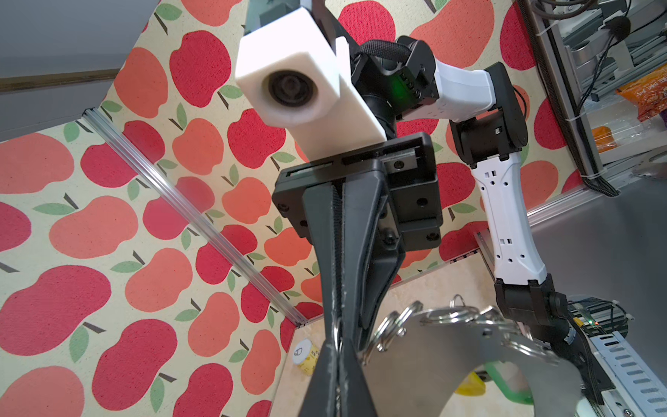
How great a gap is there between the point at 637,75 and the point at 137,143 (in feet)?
5.036

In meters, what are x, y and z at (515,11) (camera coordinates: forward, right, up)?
(0.503, 0.368, 0.373)

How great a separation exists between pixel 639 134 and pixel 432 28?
55.1 centimetres

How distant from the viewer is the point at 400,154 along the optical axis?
147 mm

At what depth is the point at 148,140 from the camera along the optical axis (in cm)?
78.8

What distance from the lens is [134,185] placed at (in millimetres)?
791

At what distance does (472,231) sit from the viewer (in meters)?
0.743

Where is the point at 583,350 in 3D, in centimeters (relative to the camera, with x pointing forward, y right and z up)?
(41.0, 40.6, -21.5)

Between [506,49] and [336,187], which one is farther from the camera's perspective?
[506,49]

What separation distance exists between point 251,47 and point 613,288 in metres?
0.666

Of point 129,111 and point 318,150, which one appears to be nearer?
point 318,150

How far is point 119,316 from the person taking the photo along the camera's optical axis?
0.636m

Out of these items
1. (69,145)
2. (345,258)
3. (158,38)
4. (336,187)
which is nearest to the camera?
(345,258)

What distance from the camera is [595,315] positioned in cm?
43.6

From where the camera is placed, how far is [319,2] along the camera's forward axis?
0.315 feet

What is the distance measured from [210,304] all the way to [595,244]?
1.006 metres

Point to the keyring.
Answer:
[401,323]

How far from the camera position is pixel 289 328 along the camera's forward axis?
3.343 feet
